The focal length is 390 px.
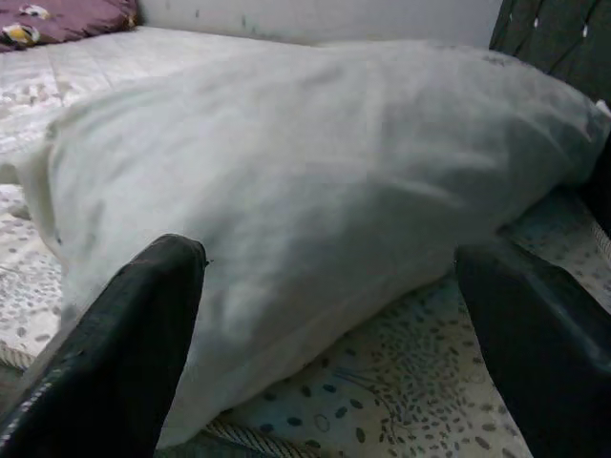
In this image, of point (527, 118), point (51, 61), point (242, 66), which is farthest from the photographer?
point (51, 61)

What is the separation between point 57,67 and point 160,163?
0.896m

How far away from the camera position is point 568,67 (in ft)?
1.990

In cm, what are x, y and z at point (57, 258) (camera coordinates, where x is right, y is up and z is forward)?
(-21.4, -2.9, 33.6)

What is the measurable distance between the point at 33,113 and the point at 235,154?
0.625 metres

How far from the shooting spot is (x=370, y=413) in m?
0.235

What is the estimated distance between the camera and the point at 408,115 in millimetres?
268

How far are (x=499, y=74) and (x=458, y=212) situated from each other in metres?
0.188

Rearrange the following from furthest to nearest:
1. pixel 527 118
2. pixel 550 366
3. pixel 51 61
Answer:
pixel 51 61
pixel 527 118
pixel 550 366

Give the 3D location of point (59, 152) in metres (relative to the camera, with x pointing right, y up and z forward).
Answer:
(-0.198, 0.058, 0.314)

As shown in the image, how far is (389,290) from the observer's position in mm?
248

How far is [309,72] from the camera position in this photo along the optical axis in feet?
0.932

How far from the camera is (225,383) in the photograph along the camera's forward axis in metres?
0.166

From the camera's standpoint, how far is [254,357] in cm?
17.1

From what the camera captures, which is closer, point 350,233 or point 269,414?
point 350,233

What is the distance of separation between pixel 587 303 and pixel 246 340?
0.426ft

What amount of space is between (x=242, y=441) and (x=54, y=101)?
725 mm

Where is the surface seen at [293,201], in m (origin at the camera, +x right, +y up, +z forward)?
(-0.006, 0.011, 0.191)

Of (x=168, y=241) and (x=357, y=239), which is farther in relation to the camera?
(x=357, y=239)

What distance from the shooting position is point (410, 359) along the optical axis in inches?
10.67

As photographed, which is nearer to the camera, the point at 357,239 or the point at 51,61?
the point at 357,239

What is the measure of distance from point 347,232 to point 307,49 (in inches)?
8.29

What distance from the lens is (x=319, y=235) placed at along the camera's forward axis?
0.187 meters
